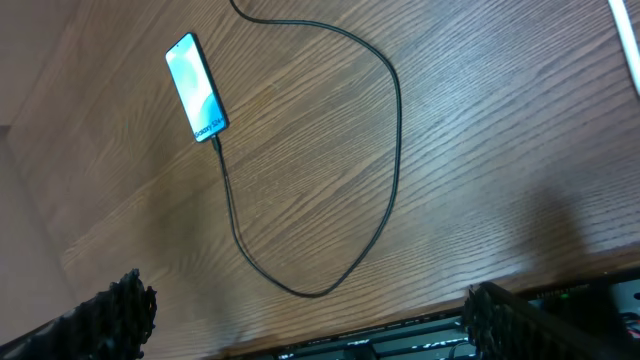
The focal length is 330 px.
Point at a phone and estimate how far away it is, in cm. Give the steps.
Location: (185, 56)
Edge pixels: (178, 41), (214, 134)
Apparent span = sqrt((214 - 178)**2 + (134 - 41)**2) = 100 px
Actual span ~ 15.7 cm
Depth = focal length * actual span / apparent span = 330 * 15.7 / 100 = 51.8 cm
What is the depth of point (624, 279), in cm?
28.5
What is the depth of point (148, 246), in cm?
66.5
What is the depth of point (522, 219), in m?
0.332
